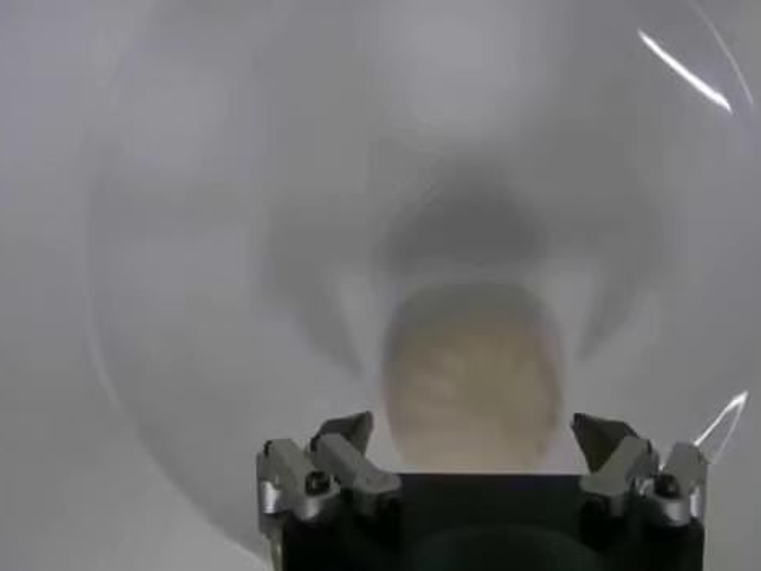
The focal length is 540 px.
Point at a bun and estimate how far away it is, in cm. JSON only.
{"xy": [471, 378], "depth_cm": 25.1}
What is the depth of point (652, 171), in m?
0.263
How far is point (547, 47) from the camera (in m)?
0.256
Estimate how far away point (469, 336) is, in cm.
25.4
